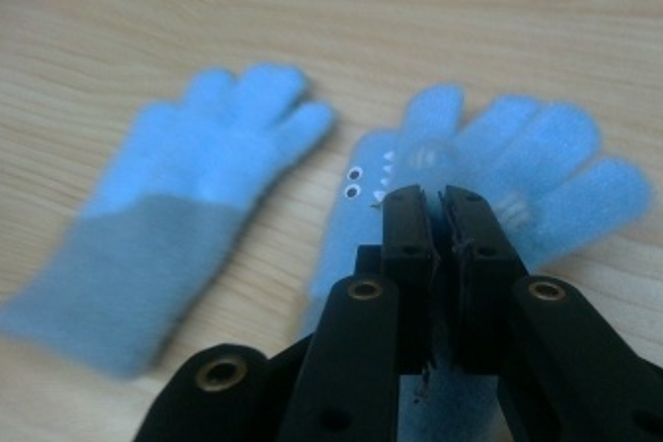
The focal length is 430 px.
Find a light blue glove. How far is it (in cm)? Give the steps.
Pixel: (210, 147)
Edges: (57, 352), (277, 65)
Apparent span = sqrt((277 - 57)^2 + (352 - 65)^2) = 362 px
Actual span ≈ 12.7 cm
Distance = focal length * actual span / apparent span = 430 * 12.7 / 362 = 15.1 cm
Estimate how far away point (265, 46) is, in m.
0.203
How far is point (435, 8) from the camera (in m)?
0.200
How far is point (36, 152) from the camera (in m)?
0.191
